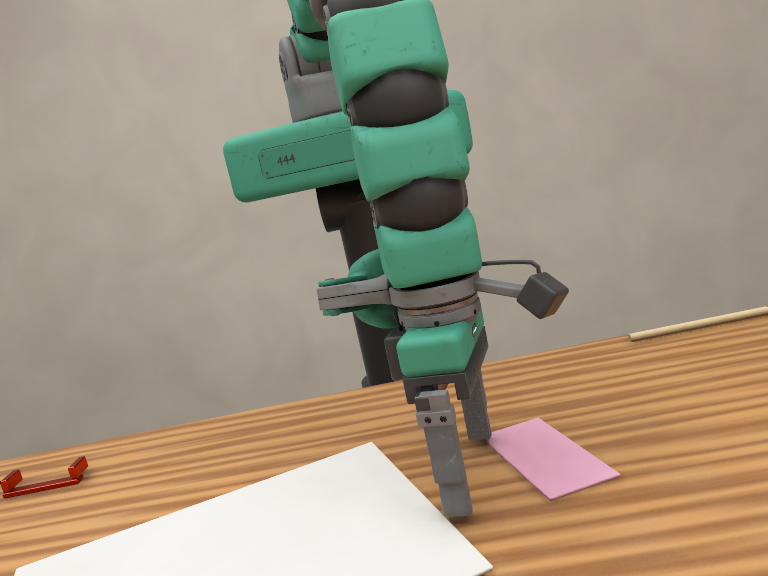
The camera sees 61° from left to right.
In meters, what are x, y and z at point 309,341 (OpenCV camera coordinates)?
(-0.330, 0.237, 2.877)

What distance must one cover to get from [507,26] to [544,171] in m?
0.60

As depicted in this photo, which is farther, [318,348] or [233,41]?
[318,348]

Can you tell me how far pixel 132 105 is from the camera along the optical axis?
8.805 feet

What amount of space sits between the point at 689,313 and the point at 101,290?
257.2 cm

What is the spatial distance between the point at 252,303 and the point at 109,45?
1200 millimetres

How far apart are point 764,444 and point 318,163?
2.204 feet

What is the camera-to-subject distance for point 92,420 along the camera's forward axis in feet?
9.68

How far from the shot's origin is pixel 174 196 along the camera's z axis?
9.040 feet

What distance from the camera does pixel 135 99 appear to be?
267.9 cm

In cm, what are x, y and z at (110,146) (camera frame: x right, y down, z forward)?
(-114.2, -59.1, 271.6)

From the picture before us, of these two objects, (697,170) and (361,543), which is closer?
(361,543)

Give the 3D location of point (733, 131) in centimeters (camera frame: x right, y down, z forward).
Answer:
(145.0, -64.9, 269.8)

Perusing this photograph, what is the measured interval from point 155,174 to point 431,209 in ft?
8.29

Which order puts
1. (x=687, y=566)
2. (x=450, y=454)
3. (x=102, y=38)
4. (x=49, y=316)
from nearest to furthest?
(x=687, y=566) < (x=450, y=454) < (x=102, y=38) < (x=49, y=316)

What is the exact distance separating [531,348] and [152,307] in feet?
5.50

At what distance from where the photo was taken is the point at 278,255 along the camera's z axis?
280.3 cm

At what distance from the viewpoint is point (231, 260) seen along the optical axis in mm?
2808

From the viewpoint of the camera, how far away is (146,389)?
9.587ft

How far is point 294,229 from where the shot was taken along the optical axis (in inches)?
109.49

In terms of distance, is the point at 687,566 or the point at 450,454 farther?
the point at 450,454

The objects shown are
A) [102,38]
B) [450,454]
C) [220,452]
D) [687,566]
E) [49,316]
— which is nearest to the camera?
[687,566]

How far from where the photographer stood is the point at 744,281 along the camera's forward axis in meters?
2.82
